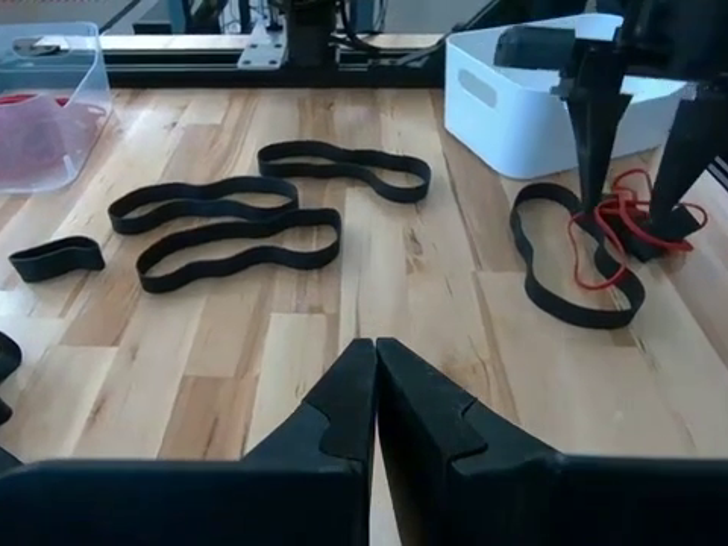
How far is pixel (288,225) located from the whitish basket at (511,99)? In the real scene, pixel (288,225) and the whitish basket at (511,99) are separated by 7.7 inches, point to point.
Length of the straight line joining pixel (360,310) and pixel (276,134)? The actual distance between pixel (360,310) and pixel (276,134) is close to 9.6 inches.
Could you work out the distance between pixel (237,196) and pixel (366,155)? A straight line from pixel (237,196) to pixel (366,155) would be 4.7 inches long.
